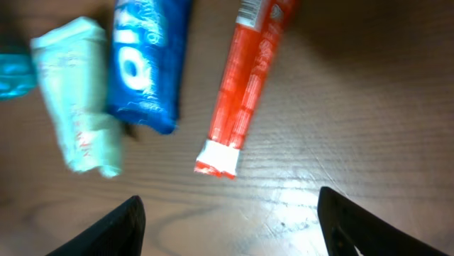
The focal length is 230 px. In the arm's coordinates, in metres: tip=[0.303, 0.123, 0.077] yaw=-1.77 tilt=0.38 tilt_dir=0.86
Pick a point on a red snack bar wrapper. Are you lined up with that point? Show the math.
Red snack bar wrapper: at (264, 15)
Spot straight below the gripper: (263, 147)
Gap right in the picture ≈ -0.002 m
Gap up in the picture ≈ 0.090 m
Picture right, in the arm's axes = (cos(yaw), sin(yaw)) = (cos(-1.77), sin(-1.77)) = (-0.198, -0.980)
Picture up, in the arm's axes = (-sin(yaw), cos(yaw)) = (0.980, -0.198)
Move = gap right * picture right + gap up * picture up = -0.002 * (-0.198, -0.980) + 0.090 * (0.980, -0.198) = (0.089, -0.016) m
New position = tip + move = (0.303, 0.123) + (0.089, -0.016) = (0.392, 0.107) m
Distance to move = sqrt(0.089^2 + (-0.016)^2) = 0.090 m
Lined up (within 0.02 m)? 0.090 >= 0.02, so no
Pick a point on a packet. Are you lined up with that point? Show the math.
Packet: at (69, 49)
Spot straight below the gripper: (263, 147)
Gap right in the picture ≈ -0.148 m
Gap up in the picture ≈ 0.071 m
Picture right, in the arm's axes = (cos(yaw), sin(yaw)) = (cos(-1.77), sin(-1.77)) = (-0.198, -0.980)
Picture up, in the arm's axes = (-sin(yaw), cos(yaw)) = (0.980, -0.198)
Move = gap right * picture right + gap up * picture up = -0.148 * (-0.198, -0.980) + 0.071 * (0.980, -0.198) = (0.099, 0.131) m
New position = tip + move = (0.303, 0.123) + (0.099, 0.131) = (0.402, 0.254) m
Distance to move = sqrt(0.099^2 + 0.131^2) = 0.164 m
Lined up (within 0.02 m)? 0.164 >= 0.02, so no
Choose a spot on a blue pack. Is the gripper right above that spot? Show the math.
Blue pack: at (150, 21)
Spot straight below the gripper: (263, 147)
Gap right in the picture ≈ -0.067 m
Gap up in the picture ≈ 0.085 m
Picture right, in the arm's axes = (cos(yaw), sin(yaw)) = (cos(-1.77), sin(-1.77)) = (-0.198, -0.980)
Picture up, in the arm's axes = (-sin(yaw), cos(yaw)) = (0.980, -0.198)
Move = gap right * picture right + gap up * picture up = -0.067 * (-0.198, -0.980) + 0.085 * (0.980, -0.198) = (0.097, 0.049) m
New position = tip + move = (0.303, 0.123) + (0.097, 0.049) = (0.400, 0.172) m
Distance to move = sqrt(0.097^2 + 0.049^2) = 0.109 m
Lined up (within 0.02 m)? 0.109 >= 0.02, so no
